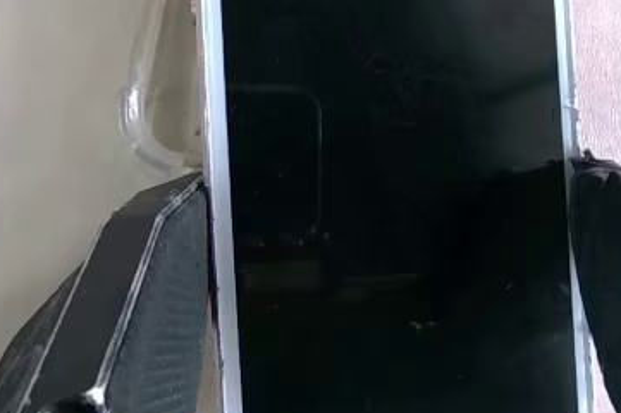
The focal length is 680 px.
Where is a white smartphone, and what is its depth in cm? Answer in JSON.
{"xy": [382, 67], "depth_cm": 9.6}
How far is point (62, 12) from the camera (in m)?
0.102
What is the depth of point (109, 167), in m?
0.104
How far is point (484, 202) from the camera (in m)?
0.097
